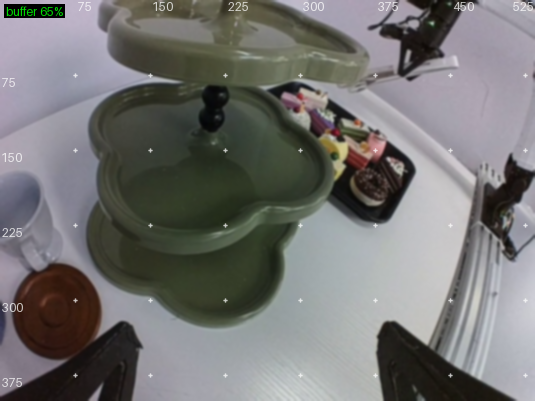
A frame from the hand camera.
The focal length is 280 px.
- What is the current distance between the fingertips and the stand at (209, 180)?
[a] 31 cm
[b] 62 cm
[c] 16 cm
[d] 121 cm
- [c] 16 cm
